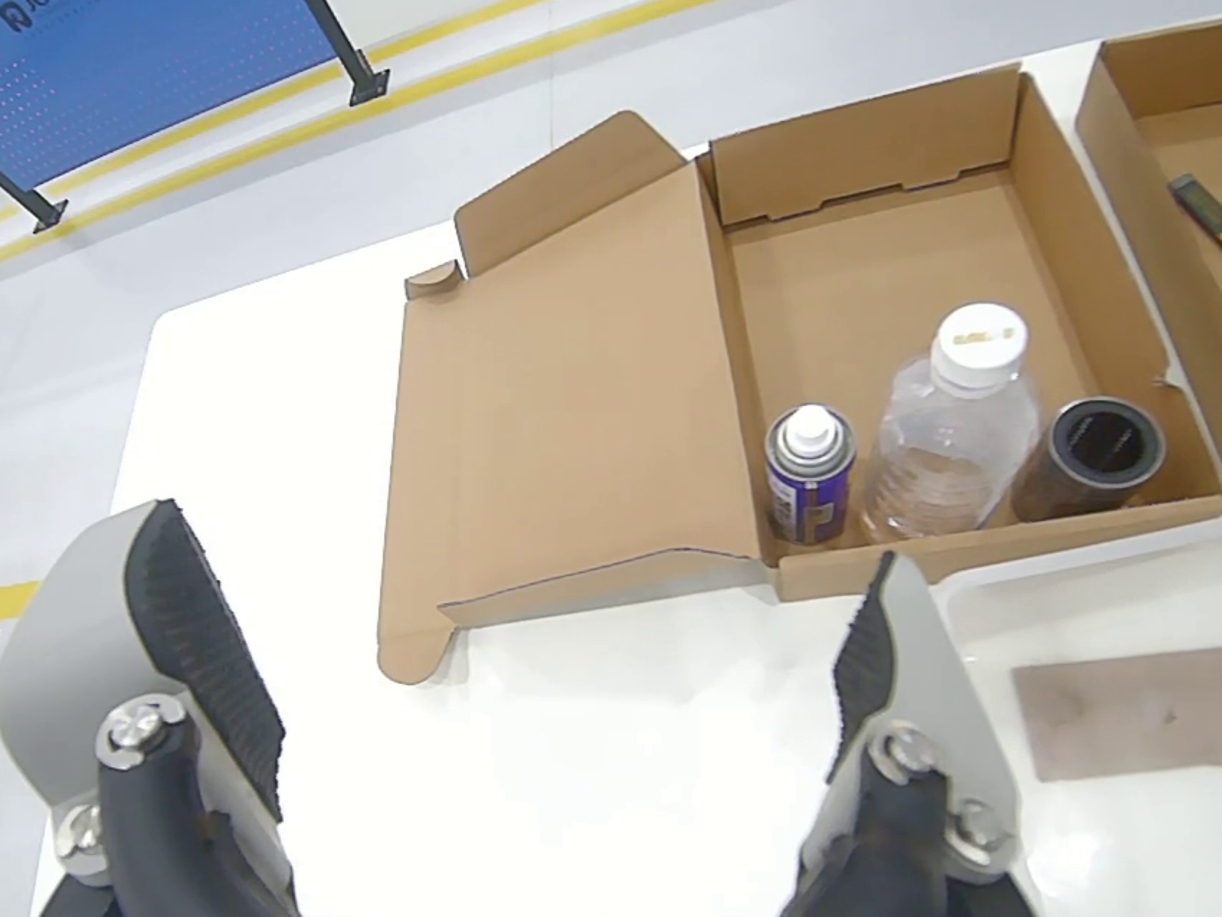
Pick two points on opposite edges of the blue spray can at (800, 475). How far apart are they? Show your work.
True span ~ 4.2 cm
Edge pixels: (766, 475), (851, 475)
Span in the image = 851 - 766 = 85 px
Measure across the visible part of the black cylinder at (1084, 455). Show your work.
True span ~ 5.7 cm
Edge pixels: (1076, 401), (1094, 512)
Span in the image = sqrt((1094 - 1076)**2 + (512 - 401)**2) = 112 px
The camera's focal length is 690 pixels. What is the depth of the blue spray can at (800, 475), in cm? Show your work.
Distance from the camera = focal length * true span / span in the image = 690 * 4.2 / 85 = 34.1 cm
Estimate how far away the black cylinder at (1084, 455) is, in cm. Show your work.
Distance from the camera = focal length * true span / span in the image = 690 * 5.7 / 112 = 35.1 cm
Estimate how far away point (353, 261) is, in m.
0.656
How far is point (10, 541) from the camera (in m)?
1.857
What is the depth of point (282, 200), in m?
2.142
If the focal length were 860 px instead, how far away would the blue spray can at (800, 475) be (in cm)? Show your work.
Distance from the camera = focal length * true span / span in the image = 860 * 4.2 / 85 = 42.5 cm
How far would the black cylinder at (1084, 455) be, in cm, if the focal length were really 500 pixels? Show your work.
Distance from the camera = focal length * true span / span in the image = 500 * 5.7 / 112 = 25.4 cm
